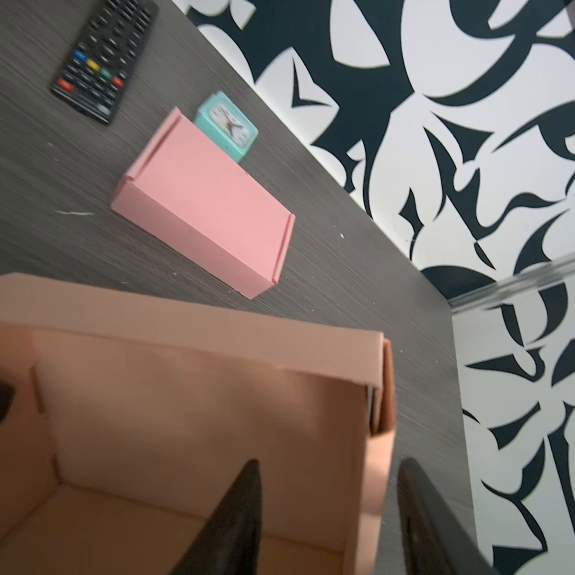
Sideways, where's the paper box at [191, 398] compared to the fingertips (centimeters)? About 5.6 cm to the left.
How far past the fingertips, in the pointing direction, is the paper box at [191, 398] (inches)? About 1.5 in along the axis.
